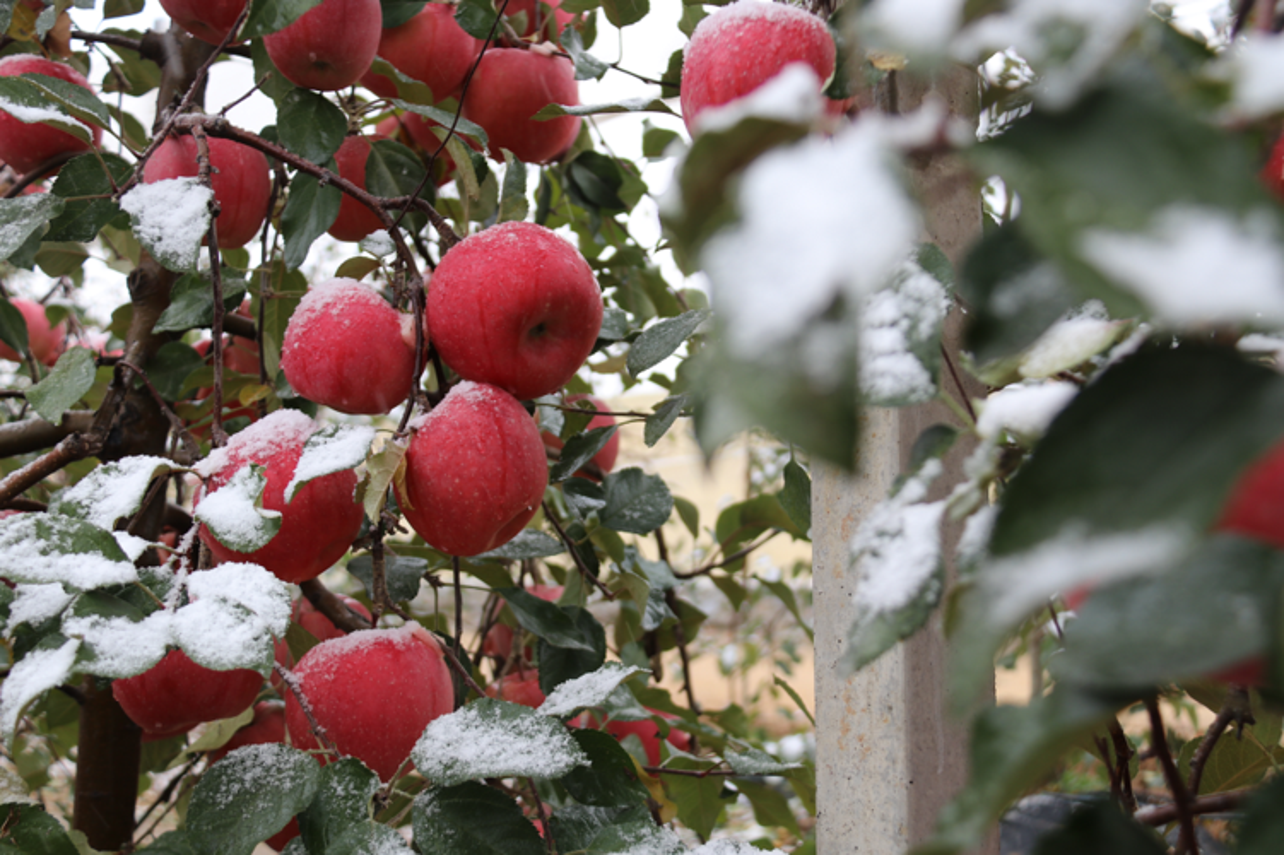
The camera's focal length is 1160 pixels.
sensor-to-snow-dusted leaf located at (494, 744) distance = 0.475 meters
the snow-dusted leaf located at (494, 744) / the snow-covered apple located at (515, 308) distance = 0.222 meters
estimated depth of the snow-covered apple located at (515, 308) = 0.590 meters
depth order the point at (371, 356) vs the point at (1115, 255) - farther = The point at (371, 356)
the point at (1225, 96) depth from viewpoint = 0.242 meters
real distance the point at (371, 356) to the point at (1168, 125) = 0.455 meters
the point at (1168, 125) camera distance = 0.226 meters
